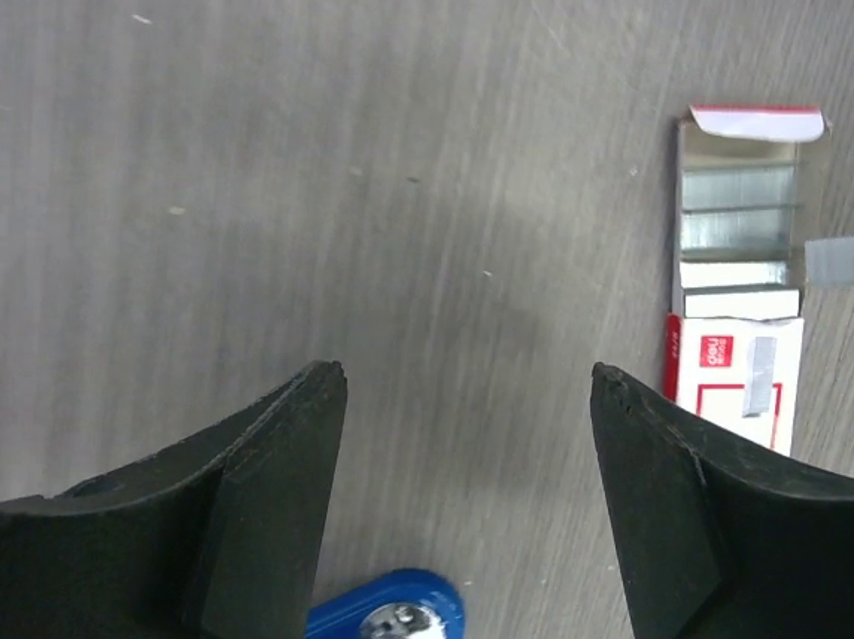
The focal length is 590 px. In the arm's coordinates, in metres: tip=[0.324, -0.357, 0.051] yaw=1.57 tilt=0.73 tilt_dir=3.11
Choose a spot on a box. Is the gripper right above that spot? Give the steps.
Box: at (753, 163)
Going straight down, the gripper lands at: (463, 346)
Error right in the picture: about 0.088 m
Error up in the picture: about 0.056 m
Picture right, in the arm's axes = (cos(yaw), sin(yaw)) = (cos(1.57), sin(1.57)) = (0.001, 1.000)
Picture up, in the arm's axes = (-sin(yaw), cos(yaw)) = (-1.000, 0.001)
Move = error right * picture right + error up * picture up = 0.088 * (0.001, 1.000) + 0.056 * (-1.000, 0.001) = (-0.056, 0.088) m
New position = tip + move = (0.324, -0.357) + (-0.056, 0.088) = (0.268, -0.269) m
Length of the move = sqrt((-0.056)^2 + 0.088^2) = 0.104 m
Lined up (within 0.02 m)? 0.104 >= 0.02, so no
